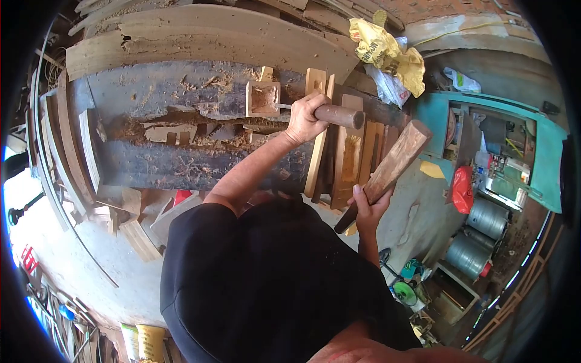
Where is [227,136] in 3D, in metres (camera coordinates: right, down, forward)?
(-0.398, -0.288, 1.096)

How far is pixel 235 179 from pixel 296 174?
298 mm

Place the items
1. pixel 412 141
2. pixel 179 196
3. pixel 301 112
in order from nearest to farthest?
pixel 412 141
pixel 301 112
pixel 179 196

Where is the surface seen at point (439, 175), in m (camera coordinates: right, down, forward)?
(2.098, -0.093, 2.008)

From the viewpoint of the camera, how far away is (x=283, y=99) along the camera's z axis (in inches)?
20.48

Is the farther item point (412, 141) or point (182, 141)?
point (182, 141)

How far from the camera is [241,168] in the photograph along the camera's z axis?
13.72 inches

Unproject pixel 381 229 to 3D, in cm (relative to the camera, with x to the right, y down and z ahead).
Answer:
(107.5, 56.4, 198.8)

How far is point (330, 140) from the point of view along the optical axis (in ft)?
1.951

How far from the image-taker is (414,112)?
1.286 metres

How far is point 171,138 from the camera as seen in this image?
1.654 ft

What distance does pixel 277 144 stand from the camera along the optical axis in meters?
0.364

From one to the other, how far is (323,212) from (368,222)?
3.706 feet

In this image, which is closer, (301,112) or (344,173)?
(301,112)

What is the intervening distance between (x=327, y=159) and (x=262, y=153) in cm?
31.1

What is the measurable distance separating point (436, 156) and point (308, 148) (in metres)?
1.323

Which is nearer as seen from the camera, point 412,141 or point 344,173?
point 412,141

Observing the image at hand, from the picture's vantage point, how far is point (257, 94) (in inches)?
17.46

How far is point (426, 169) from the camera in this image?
182.6cm

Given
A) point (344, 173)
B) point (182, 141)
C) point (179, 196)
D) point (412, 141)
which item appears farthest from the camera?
point (179, 196)

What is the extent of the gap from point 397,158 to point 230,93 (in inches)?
17.71

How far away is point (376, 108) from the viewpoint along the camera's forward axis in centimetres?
61.1

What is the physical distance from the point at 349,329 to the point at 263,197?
342mm
